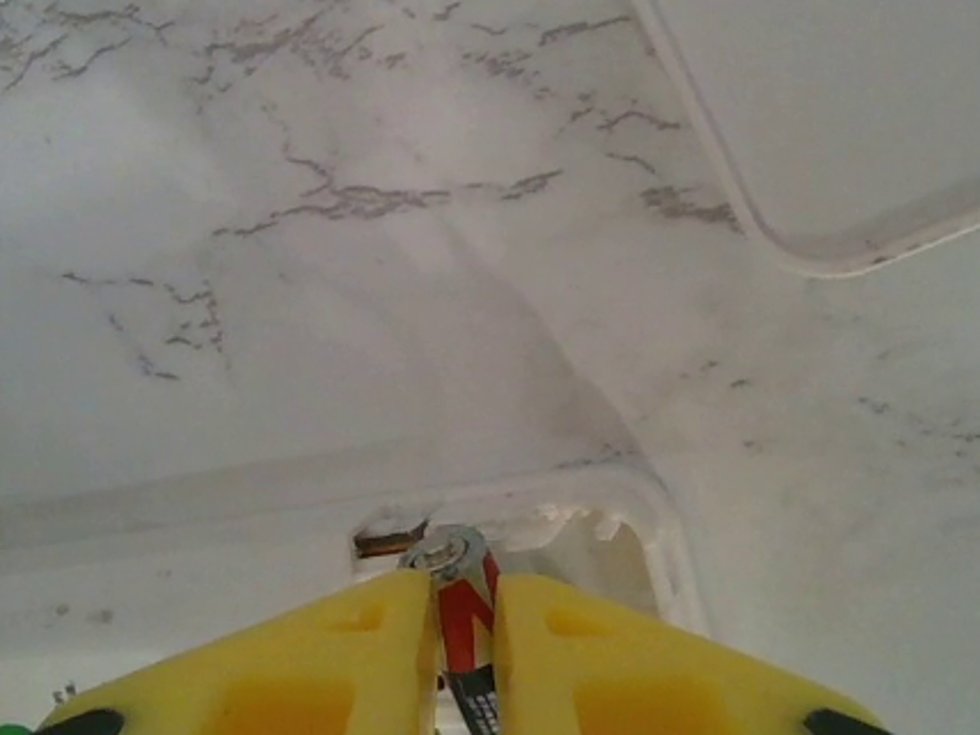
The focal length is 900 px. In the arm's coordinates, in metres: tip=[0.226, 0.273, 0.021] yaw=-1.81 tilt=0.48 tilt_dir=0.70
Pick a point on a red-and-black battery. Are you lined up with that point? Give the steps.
Red-and-black battery: pixel (463, 623)
Going straight down, the gripper lands at: (475, 613)
Gap right in the picture ≈ -0.001 m
Gap up in the picture ≈ -0.001 m
Picture right, in the arm's axes = (cos(yaw), sin(yaw)) = (cos(-1.81), sin(-1.81)) = (-0.237, -0.972)
Picture up, in the arm's axes = (-sin(yaw), cos(yaw)) = (0.972, -0.237)
Move = gap right * picture right + gap up * picture up = -0.001 * (-0.237, -0.972) + (-0.001) * (0.972, -0.237) = (-0.001, 0.001) m
New position = tip + move = (0.226, 0.273) + (-0.001, 0.001) = (0.225, 0.274) m
Distance to move = sqrt((-0.001)^2 + 0.001^2) = 0.001 m
Lined up (within 0.02 m)? 0.001 < 0.02, so yes
